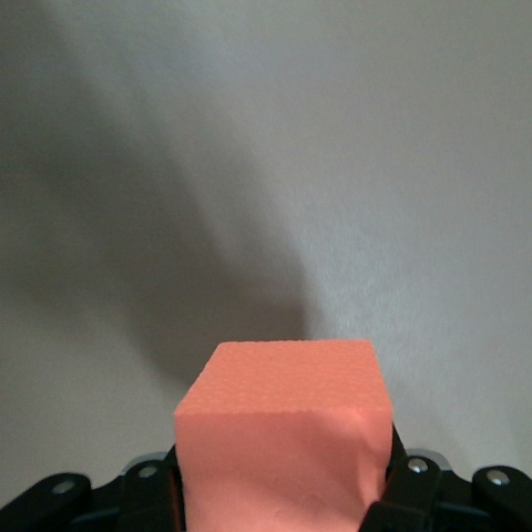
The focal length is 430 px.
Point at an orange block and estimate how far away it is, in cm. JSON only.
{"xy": [283, 421], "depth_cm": 11.0}
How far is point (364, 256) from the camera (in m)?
0.22
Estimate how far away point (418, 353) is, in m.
0.23
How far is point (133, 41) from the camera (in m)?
0.19
